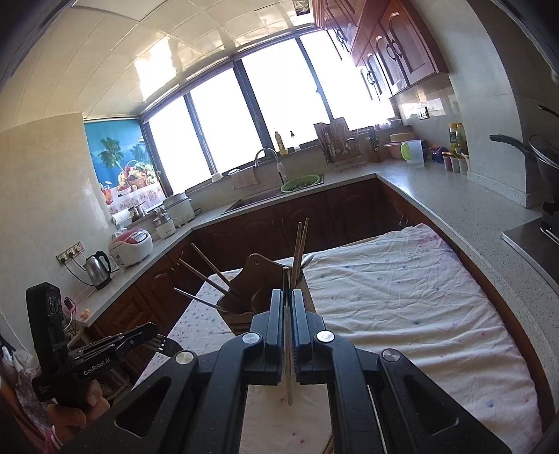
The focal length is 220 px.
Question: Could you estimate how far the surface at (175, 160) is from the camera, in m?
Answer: 2.17 m.

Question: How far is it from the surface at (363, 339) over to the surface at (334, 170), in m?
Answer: 1.56 m.

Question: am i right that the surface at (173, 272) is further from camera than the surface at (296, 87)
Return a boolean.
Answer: False

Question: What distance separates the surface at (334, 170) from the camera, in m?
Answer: 1.67 m.

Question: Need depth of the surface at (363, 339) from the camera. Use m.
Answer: 0.33 m.

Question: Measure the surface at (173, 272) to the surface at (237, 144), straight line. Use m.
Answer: 1.41 m.

